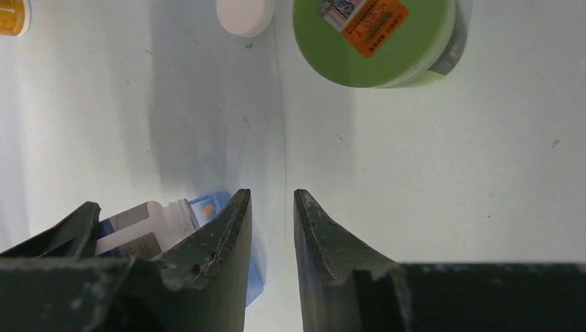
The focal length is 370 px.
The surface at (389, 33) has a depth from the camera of eleven centimetres.
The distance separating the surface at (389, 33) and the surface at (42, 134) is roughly forty-one centimetres.
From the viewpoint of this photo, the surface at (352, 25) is twelve centimetres away.
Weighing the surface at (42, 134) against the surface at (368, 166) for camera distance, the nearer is the surface at (368, 166).
